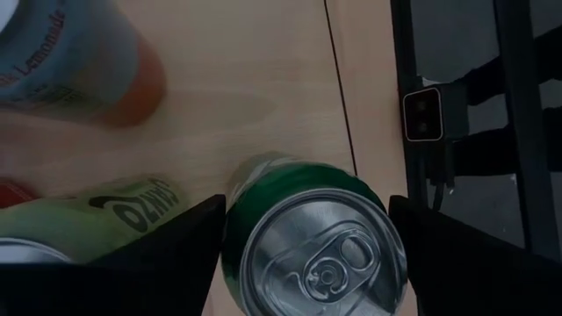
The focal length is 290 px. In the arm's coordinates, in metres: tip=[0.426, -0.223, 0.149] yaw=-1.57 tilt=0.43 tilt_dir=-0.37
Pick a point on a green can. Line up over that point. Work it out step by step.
Green can: at (316, 255)
Going straight down, the gripper lands at: (309, 210)
Offset right in the image ≈ -0.002 m
Offset up in the image ≈ -0.012 m
Image right, in the arm's axes = (cos(yaw), sin(yaw)) = (cos(-1.57), sin(-1.57)) = (0.001, -1.000)
Image up, in the arm's axes = (-sin(yaw), cos(yaw)) = (1.000, 0.001)
Move = offset right · image right + offset up · image up = -0.002 · (0.001, -1.000) + (-0.012) · (1.000, 0.001) = (-0.012, 0.002) m
Target = tip + move = (0.426, -0.223) + (-0.012, 0.002) = (0.414, -0.221) m
Distance to move = √((-0.012)² + 0.002²) = 0.012 m
Lined up before moving (within 0.02 m)? 0.012 < 0.02, so yes
